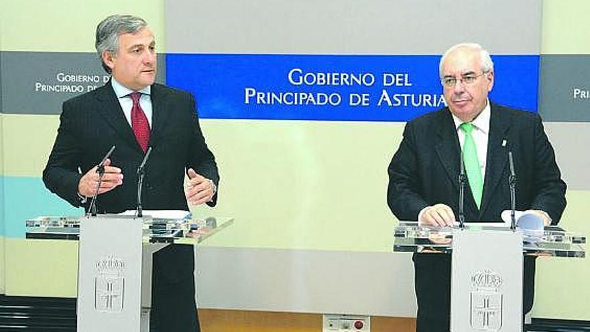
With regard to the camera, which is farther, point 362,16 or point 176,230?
point 362,16

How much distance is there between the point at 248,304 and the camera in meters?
5.04

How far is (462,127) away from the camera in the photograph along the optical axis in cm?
355

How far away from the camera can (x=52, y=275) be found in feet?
17.3

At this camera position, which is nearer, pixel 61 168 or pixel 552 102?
pixel 61 168

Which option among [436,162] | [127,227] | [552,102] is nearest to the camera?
[127,227]

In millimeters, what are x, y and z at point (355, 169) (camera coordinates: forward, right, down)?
(4883, 327, 18)

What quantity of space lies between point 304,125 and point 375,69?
19.3 inches

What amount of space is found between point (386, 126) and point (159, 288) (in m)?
1.76

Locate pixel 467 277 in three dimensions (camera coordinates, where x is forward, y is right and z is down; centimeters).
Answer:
(279, 54, 35)

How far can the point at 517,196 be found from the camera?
3.51 m

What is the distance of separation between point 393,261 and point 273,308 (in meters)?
0.72

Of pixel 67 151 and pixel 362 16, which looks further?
pixel 362 16

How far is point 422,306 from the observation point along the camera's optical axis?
3.54 meters

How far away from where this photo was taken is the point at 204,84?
16.2ft

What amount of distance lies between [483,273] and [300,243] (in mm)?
2250

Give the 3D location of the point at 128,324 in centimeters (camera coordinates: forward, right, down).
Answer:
(292, -54, 52)

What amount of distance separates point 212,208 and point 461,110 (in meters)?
1.95

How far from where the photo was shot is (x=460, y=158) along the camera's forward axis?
3.46 meters

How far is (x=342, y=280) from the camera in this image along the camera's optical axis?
4.95 metres

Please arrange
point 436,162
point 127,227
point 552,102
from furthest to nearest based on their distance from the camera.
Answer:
point 552,102
point 436,162
point 127,227

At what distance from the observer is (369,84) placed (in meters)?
4.85

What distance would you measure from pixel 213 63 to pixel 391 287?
157 cm
